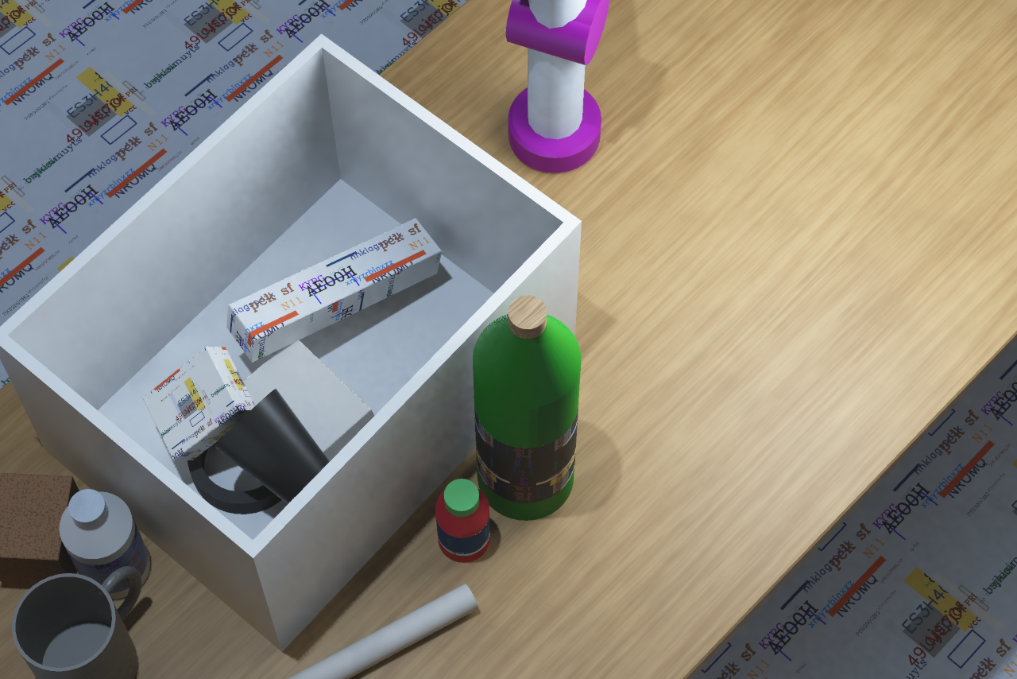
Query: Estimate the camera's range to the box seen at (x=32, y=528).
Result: 1.75 metres
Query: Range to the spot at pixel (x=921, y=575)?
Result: 2.67 metres
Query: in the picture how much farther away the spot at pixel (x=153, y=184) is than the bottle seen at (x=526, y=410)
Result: 1.32 metres
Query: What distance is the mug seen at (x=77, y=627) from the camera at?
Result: 1.78 metres
